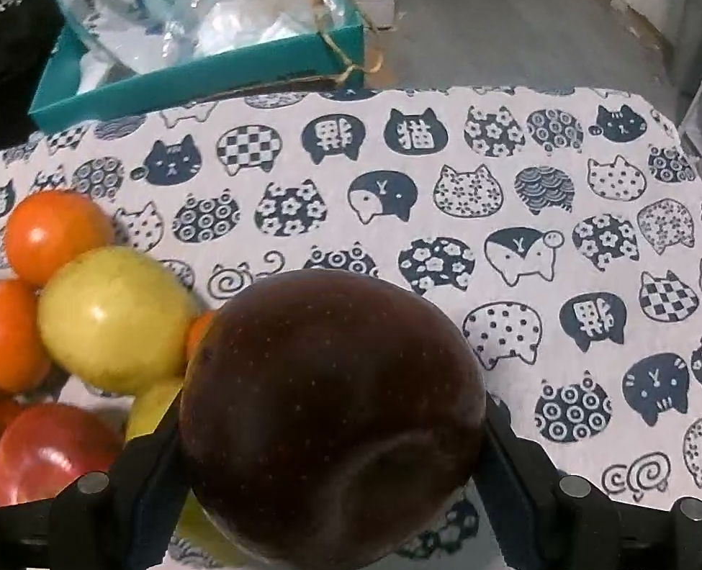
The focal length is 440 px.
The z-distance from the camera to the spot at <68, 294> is 16.5 centimeters.
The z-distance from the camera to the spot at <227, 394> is 7.6 centimeters.
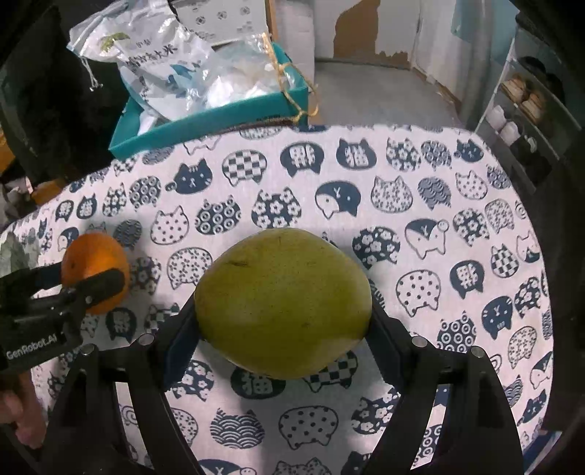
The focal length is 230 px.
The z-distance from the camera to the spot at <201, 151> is 19.9 centimeters.
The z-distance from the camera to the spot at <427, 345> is 6.6 centimeters.
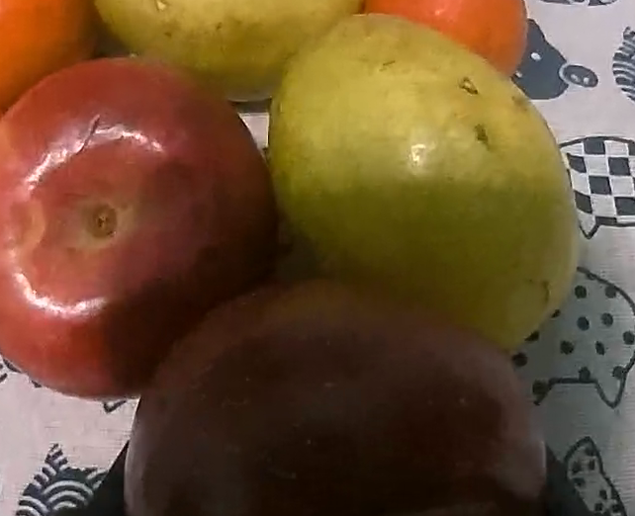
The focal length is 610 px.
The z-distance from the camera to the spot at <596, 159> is 16.1 centimeters.
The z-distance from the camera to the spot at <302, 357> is 7.9 centimeters.
